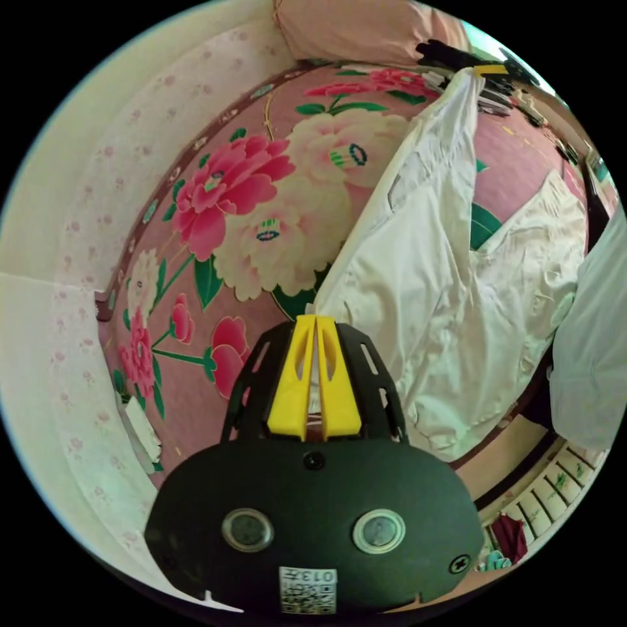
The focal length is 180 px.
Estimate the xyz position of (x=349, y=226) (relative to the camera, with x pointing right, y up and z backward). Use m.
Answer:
(0.063, 0.185, -0.346)

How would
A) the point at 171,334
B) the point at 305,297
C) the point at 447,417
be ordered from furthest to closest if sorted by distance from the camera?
the point at 171,334
the point at 305,297
the point at 447,417

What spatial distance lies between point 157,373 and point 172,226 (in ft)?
2.073

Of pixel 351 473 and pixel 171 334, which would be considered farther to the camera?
pixel 171 334

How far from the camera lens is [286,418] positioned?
0.062 meters

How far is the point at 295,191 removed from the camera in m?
0.395

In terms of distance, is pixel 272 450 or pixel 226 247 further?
pixel 226 247

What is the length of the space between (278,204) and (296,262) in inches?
7.15

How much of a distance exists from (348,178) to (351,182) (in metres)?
0.016

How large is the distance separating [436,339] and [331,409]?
0.280 meters

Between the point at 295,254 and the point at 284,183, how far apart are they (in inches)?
8.92

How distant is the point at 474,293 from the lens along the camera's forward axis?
0.254 metres

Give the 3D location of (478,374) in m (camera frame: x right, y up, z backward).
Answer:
(0.273, -0.097, -0.230)

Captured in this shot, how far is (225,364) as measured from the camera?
0.427 metres

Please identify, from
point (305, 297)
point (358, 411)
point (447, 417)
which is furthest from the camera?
point (305, 297)

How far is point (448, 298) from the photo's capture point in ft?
0.908

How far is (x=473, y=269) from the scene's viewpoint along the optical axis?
263mm

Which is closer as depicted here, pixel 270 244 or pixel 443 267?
pixel 443 267

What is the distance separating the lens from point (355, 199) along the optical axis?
1.140ft

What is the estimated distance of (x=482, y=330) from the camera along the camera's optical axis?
0.236 meters

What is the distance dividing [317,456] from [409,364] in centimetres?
28.1

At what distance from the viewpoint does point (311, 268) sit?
368 millimetres

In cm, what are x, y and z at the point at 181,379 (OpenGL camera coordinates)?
(-45.6, -20.7, -49.3)
